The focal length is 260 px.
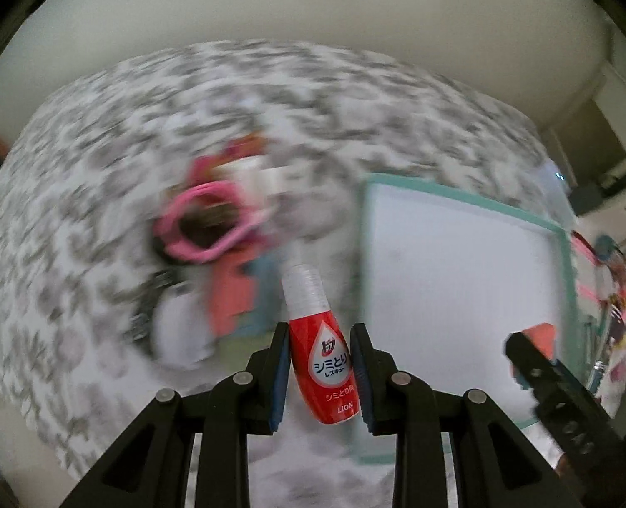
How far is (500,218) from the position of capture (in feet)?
0.846

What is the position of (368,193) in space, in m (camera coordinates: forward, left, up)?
(0.248, -0.056, 0.061)

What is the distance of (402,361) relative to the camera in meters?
0.193

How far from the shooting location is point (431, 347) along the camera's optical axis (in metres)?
0.199

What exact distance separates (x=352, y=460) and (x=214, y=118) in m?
0.388

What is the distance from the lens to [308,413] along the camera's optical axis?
0.580 feet

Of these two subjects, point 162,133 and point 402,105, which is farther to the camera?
point 402,105

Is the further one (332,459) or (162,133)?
(162,133)

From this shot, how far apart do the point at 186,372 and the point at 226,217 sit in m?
0.131

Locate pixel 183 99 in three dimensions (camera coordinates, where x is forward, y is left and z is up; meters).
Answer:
(0.283, 0.184, 0.222)

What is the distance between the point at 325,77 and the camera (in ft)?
1.035

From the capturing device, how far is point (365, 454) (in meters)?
0.164

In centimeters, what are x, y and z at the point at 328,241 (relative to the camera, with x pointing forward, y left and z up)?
(22.7, -1.4, 1.1)

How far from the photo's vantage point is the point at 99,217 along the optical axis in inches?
8.42

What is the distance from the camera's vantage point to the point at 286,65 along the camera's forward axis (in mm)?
322

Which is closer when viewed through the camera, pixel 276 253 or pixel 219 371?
pixel 219 371

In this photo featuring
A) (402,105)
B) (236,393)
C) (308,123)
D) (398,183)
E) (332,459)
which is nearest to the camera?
(236,393)

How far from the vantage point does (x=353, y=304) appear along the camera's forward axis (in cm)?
21.0

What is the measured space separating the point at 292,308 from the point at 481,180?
0.304 meters

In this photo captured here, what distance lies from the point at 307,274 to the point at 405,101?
32.5 cm

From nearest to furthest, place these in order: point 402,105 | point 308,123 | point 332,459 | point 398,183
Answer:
point 332,459, point 398,183, point 308,123, point 402,105

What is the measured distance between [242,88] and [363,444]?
0.429 metres

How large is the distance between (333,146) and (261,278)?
0.547ft
